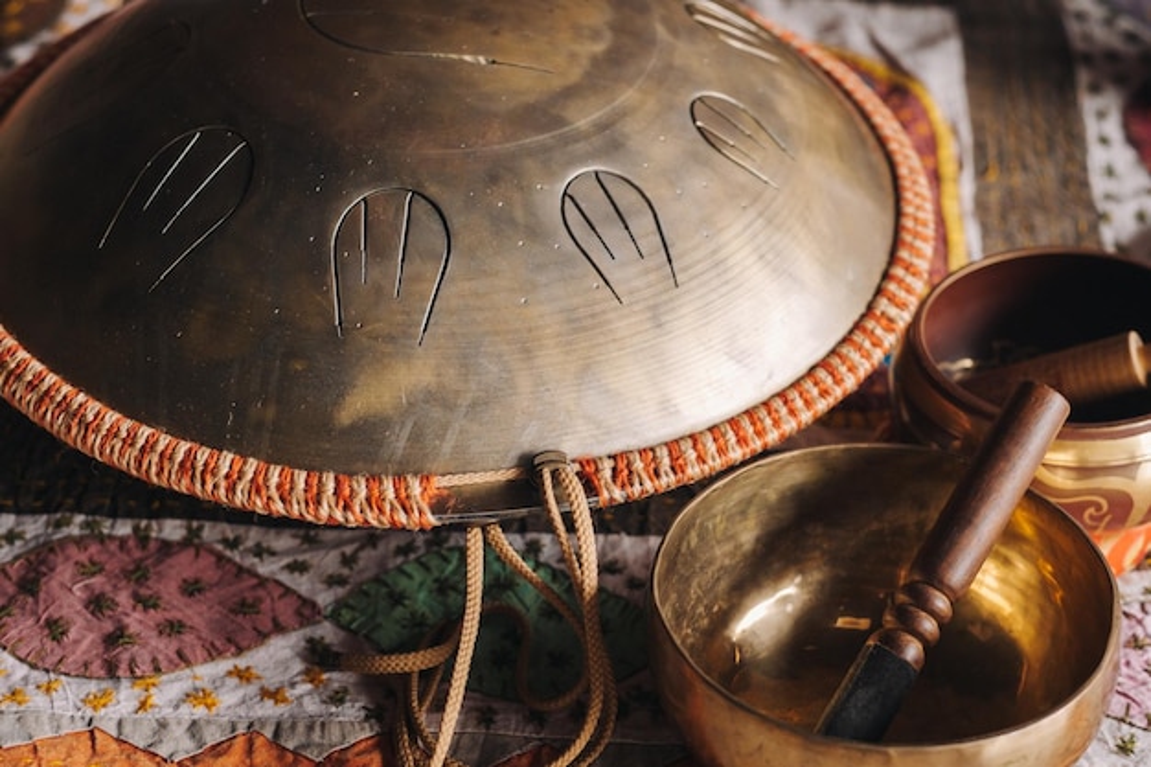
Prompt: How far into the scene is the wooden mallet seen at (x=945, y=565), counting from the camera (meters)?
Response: 0.715 meters.

